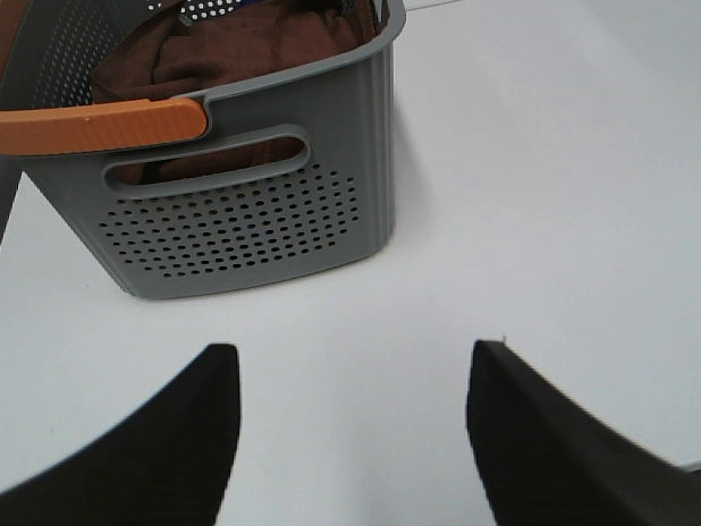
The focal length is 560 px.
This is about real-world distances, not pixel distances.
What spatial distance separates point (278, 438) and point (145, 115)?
0.215m

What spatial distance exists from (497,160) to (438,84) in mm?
130

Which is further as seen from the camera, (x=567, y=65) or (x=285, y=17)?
(x=567, y=65)

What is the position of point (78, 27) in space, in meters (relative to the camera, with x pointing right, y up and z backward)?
(-0.243, 0.211, -0.497)

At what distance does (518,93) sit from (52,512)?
0.570 meters

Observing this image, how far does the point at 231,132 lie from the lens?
12.14 inches

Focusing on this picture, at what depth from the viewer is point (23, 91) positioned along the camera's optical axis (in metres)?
0.398

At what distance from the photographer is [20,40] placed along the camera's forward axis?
0.404 m

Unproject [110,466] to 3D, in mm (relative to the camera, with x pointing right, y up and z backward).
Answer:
(-31, -26, -74)

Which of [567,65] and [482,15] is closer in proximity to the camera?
[567,65]

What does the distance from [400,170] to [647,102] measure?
24.5cm

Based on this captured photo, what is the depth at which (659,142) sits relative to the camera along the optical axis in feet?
1.622

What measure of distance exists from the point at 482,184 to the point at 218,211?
0.239 meters

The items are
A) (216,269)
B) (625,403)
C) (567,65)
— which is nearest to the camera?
(625,403)

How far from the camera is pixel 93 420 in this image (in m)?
0.391

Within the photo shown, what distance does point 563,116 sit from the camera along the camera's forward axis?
0.530m

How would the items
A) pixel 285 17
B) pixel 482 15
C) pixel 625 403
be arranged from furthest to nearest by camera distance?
pixel 482 15 > pixel 285 17 > pixel 625 403

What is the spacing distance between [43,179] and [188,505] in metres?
0.298

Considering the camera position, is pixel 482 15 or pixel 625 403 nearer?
pixel 625 403

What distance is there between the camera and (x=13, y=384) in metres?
0.415

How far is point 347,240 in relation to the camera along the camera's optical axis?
0.418 metres

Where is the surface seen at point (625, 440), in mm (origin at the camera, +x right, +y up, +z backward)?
(40, -25, -83)

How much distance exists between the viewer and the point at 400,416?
36.9cm
